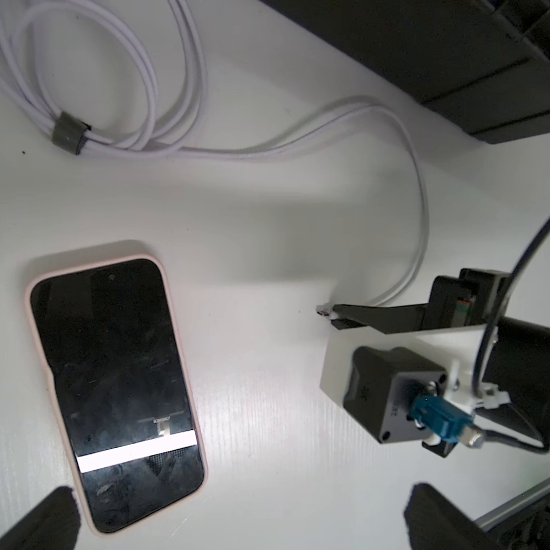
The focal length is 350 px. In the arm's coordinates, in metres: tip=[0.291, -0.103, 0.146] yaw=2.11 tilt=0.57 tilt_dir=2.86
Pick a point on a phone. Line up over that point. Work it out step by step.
Phone: pixel (117, 390)
Spot straight below the gripper: (154, 376)
Error right in the picture ~ -0.021 m
Error up in the picture ~ -0.005 m
Picture right, in the arm's axes = (cos(yaw), sin(yaw)) = (cos(2.11), sin(2.11)) = (-0.513, 0.858)
Picture up, in the arm's axes = (-sin(yaw), cos(yaw)) = (-0.858, -0.513)
Move = error right * picture right + error up * picture up = -0.021 * (-0.513, 0.858) + (-0.005) * (-0.858, -0.513) = (0.015, -0.015) m
New position = tip + move = (0.291, -0.103) + (0.015, -0.015) = (0.306, -0.118) m
Distance to move = sqrt(0.015**2 + (-0.015)**2) = 0.021 m
Lined up before the move (within 0.02 m)? 0.021 >= 0.02, so no
